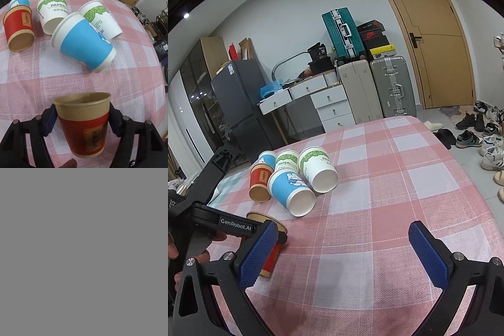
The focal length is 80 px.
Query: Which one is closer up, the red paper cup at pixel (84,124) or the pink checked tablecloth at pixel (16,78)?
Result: the red paper cup
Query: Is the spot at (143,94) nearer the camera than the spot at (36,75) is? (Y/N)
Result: N
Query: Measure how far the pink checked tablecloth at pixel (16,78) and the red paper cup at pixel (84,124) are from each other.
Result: approximately 13.0 centimeters
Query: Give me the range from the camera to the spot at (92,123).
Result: approximately 7.4 centimeters
